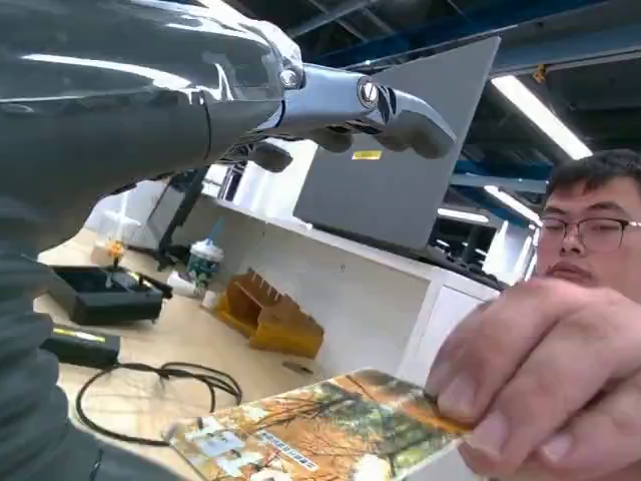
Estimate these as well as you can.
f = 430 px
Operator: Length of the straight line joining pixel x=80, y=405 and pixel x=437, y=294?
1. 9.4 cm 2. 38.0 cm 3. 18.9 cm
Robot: 2.
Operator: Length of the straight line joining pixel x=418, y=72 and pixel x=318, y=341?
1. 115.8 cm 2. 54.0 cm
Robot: 2.
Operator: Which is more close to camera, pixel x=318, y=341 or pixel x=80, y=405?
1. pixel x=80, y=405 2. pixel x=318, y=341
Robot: 1.
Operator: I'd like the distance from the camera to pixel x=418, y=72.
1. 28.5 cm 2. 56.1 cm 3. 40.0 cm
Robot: 2.
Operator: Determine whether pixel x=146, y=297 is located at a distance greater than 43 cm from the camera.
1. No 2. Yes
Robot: 2.
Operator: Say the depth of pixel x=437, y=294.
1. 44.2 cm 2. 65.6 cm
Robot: 1.
